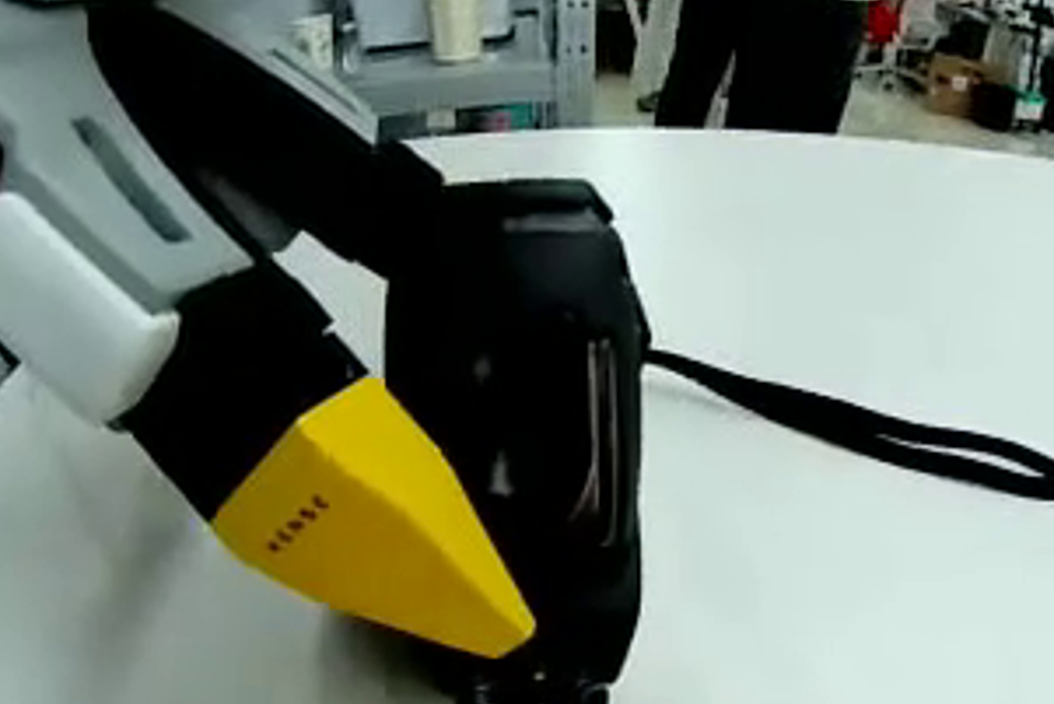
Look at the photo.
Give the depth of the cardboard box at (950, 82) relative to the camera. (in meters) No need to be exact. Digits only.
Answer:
3.77
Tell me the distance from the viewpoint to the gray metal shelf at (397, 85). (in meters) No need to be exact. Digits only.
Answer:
0.90
